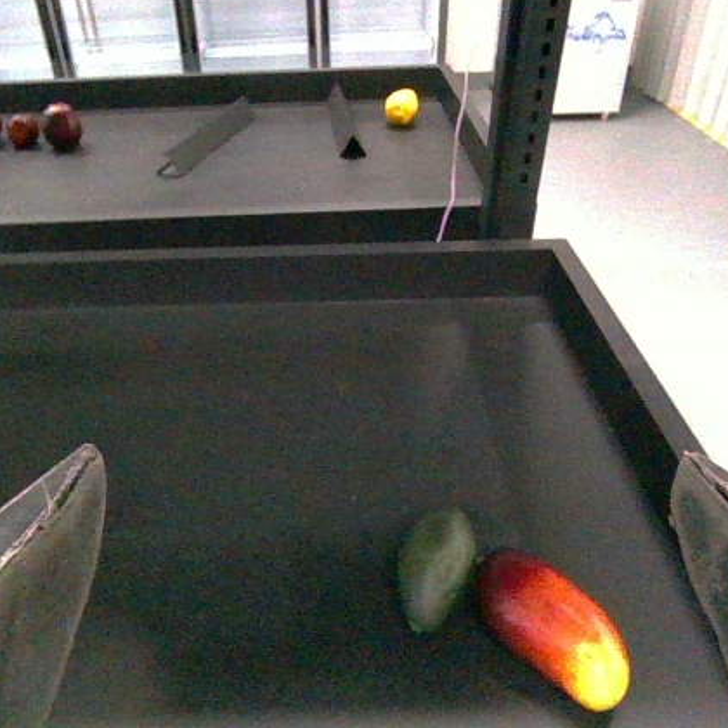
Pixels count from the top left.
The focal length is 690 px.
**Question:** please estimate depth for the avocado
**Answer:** 0.50 meters

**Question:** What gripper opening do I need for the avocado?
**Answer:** 0.05 meters

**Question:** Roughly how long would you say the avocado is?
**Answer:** 0.09 meters

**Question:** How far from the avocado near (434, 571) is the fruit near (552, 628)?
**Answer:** 0.09 meters

